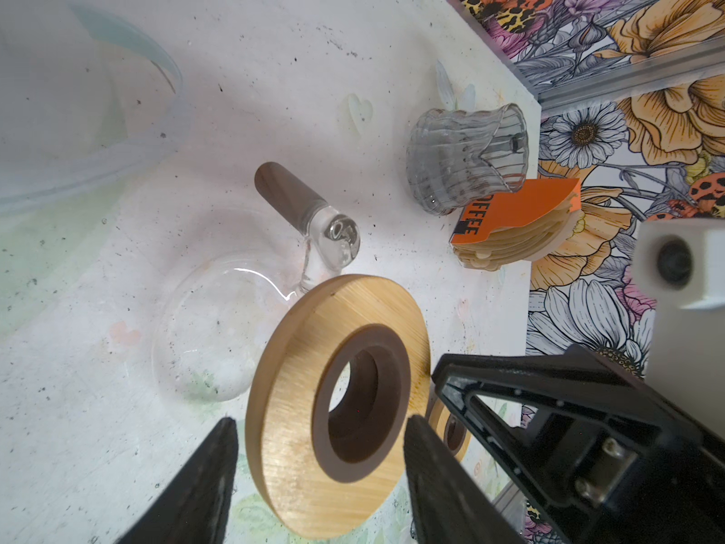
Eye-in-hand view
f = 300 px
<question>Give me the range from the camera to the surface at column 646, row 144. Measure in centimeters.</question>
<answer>Maybe 61.8 centimeters.</answer>
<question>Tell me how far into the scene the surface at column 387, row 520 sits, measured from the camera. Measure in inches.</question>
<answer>Close to 14.4 inches.</answer>
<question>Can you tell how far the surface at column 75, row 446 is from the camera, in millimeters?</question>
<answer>About 148 millimeters from the camera.</answer>
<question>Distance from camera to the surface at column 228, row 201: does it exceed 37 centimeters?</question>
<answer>no</answer>
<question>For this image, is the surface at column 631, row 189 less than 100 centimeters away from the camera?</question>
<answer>yes</answer>
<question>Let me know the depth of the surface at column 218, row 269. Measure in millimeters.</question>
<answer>I'd say 198 millimeters.</answer>
